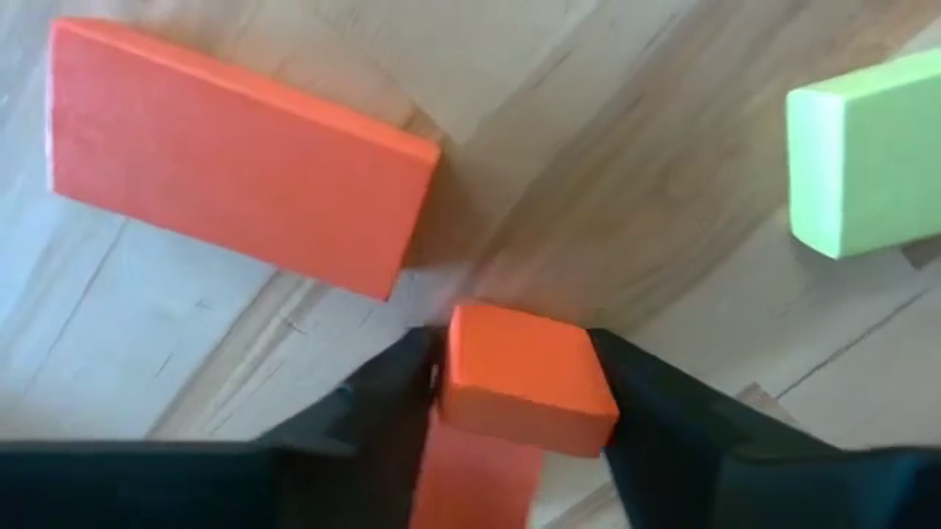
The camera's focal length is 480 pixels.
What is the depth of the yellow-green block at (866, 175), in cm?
7.7
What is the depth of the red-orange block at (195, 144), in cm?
7.2
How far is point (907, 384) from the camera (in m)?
0.105
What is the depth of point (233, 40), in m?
0.078
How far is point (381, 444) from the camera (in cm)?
6.1
